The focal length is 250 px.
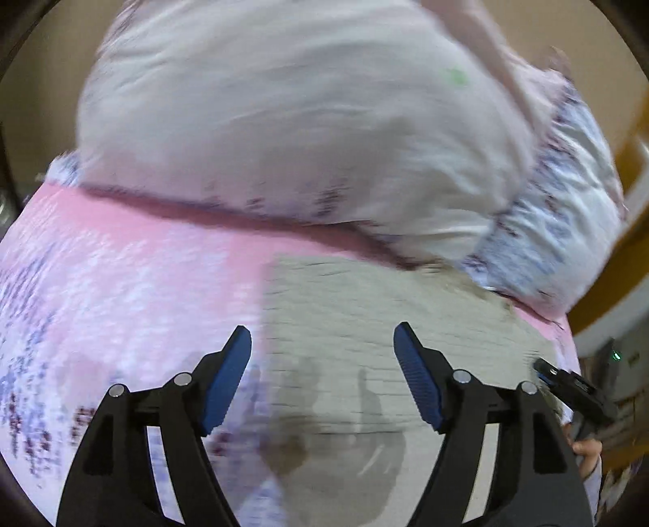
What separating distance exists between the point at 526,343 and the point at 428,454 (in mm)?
287

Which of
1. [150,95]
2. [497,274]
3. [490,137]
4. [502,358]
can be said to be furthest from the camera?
[497,274]

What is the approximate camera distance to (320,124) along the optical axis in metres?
0.155

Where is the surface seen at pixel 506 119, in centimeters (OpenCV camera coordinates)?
(16.9, -13.3, 15.6)

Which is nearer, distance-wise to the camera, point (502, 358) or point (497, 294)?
point (502, 358)

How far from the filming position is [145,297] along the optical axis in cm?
15.7

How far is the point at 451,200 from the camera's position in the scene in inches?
8.00

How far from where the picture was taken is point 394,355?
200 millimetres

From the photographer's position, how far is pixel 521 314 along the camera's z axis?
1.102 ft

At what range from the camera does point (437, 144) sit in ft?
0.534

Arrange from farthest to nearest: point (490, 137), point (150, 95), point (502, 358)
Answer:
point (502, 358) > point (490, 137) > point (150, 95)

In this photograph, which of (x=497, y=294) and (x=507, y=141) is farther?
(x=497, y=294)

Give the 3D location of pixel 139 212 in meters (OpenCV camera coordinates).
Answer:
(-0.183, -0.050, 0.196)

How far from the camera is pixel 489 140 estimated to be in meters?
0.165

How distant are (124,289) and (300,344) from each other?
0.493 feet

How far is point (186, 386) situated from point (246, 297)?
0.423ft

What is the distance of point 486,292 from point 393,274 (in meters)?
0.172

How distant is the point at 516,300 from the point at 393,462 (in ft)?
1.048

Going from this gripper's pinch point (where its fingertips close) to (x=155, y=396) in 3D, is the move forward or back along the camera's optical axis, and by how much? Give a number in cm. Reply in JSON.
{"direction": "back", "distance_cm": 6.7}

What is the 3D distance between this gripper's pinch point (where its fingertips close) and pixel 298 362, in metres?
0.060

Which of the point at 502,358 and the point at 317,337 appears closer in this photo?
the point at 317,337

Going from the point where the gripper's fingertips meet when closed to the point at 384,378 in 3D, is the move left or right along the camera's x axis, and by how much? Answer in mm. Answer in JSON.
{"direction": "right", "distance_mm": 50}

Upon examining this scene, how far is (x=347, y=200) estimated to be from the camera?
21.0 cm

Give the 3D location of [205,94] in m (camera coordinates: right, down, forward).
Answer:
(-0.083, -0.119, 0.132)

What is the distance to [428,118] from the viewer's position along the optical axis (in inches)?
5.93

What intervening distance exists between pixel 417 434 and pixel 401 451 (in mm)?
22

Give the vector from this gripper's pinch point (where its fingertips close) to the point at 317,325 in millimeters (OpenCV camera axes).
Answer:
(-5, 14, 63)
